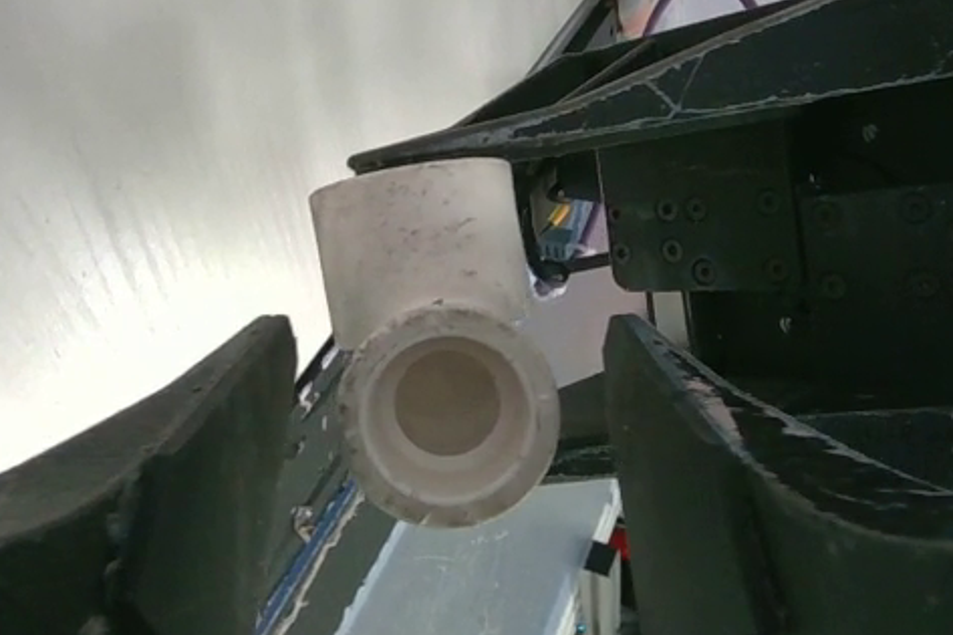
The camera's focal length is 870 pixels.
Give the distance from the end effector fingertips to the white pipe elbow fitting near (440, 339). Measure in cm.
1.6 cm

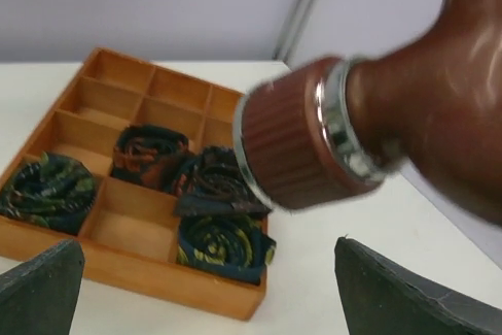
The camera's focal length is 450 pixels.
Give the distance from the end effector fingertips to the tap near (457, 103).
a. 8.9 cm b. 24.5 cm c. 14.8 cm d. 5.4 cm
a.

